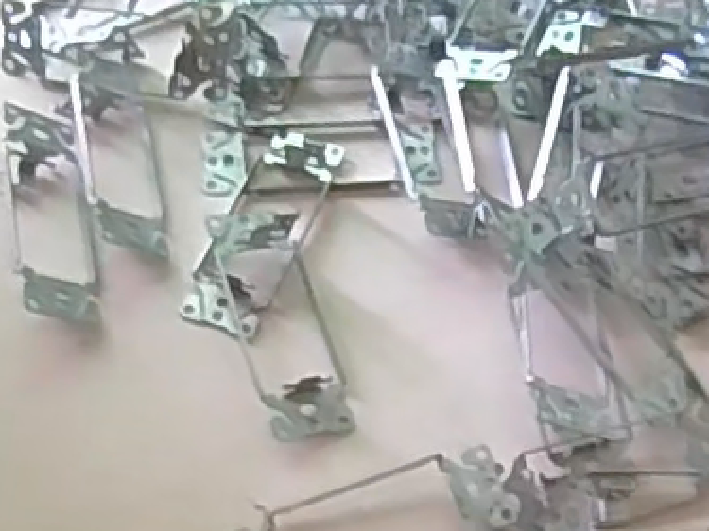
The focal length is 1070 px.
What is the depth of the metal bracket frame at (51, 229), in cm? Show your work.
Edge pixels: (38, 110), (63, 322)
Real span: about 8.9 cm
Span in pixels = sqrt((63 - 38)^2 + (322 - 110)^2) = 213 px
Depth = focal length * real span / span in pixels = 1070 * 8.9 / 213 = 44.7 cm
